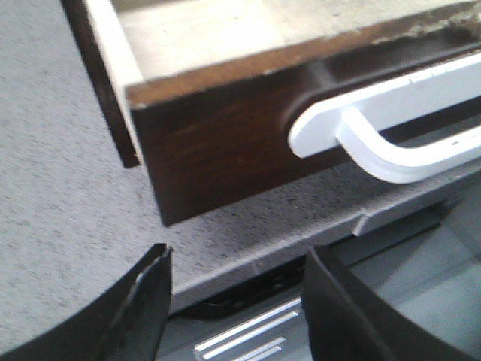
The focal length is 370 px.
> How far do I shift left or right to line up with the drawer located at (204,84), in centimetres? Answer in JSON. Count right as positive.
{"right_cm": -1.0}
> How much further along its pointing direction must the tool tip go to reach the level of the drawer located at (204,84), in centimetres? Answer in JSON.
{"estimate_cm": 1.2}
